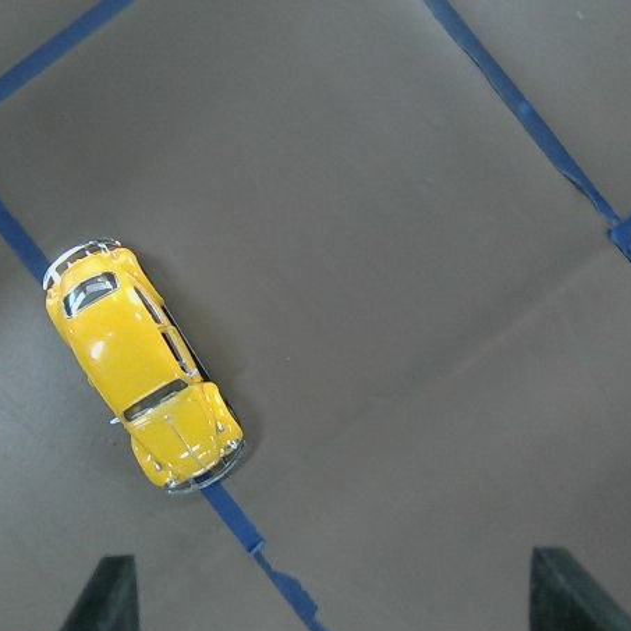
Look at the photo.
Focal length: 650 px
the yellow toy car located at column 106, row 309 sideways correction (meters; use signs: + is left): +0.087
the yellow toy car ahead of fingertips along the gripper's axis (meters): 0.124
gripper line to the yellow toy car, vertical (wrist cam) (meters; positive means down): -0.055
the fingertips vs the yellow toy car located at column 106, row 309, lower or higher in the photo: lower
